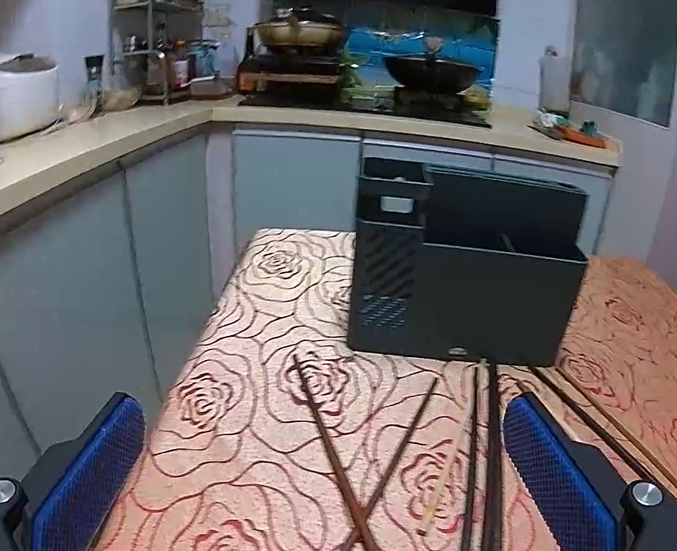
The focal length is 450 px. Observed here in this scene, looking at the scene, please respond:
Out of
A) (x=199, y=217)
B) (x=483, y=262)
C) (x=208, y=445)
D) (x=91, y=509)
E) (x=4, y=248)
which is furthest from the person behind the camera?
(x=199, y=217)

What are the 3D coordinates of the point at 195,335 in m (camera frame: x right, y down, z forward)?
(-0.441, 0.186, 1.332)

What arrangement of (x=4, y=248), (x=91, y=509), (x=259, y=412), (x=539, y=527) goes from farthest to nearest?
1. (x=4, y=248)
2. (x=259, y=412)
3. (x=539, y=527)
4. (x=91, y=509)

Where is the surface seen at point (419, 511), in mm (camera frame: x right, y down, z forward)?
(54, 153, 260)

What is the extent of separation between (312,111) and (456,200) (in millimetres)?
901

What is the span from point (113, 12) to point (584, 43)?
64.95 inches

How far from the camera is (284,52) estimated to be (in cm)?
130.1

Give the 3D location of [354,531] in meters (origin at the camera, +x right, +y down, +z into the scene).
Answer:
(0.011, 0.156, 0.242)

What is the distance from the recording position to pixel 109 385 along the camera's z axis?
83.3 centimetres

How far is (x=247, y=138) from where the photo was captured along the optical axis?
3.974 feet

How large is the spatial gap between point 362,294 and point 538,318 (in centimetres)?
16.3

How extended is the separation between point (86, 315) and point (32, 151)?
337 mm

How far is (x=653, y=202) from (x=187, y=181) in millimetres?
1227

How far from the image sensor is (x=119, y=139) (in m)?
0.76

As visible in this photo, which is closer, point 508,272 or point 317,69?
point 508,272

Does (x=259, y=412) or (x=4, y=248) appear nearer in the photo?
(x=259, y=412)

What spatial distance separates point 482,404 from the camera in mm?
355

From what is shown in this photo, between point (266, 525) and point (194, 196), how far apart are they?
1.09 meters

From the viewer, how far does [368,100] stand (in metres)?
1.39

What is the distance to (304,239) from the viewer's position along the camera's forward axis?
2.114 ft

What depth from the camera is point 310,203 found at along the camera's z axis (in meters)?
1.28

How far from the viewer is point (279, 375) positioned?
1.236 feet

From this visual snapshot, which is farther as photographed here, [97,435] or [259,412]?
[259,412]
